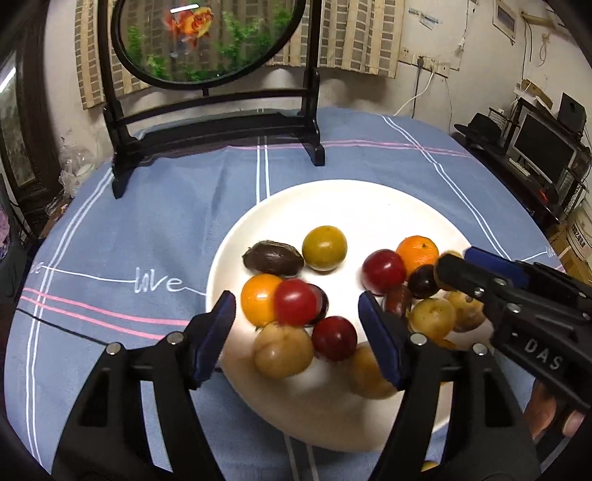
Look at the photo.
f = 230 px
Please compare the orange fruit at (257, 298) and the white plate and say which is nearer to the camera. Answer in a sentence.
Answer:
Between the orange fruit at (257, 298) and the white plate, the one that comes first in depth is the orange fruit.
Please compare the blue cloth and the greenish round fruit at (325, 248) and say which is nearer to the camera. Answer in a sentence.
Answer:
Between the blue cloth and the greenish round fruit at (325, 248), the one that comes first in depth is the greenish round fruit.
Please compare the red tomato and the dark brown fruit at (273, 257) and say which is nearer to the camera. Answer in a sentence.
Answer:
Between the red tomato and the dark brown fruit at (273, 257), the one that comes first in depth is the red tomato.
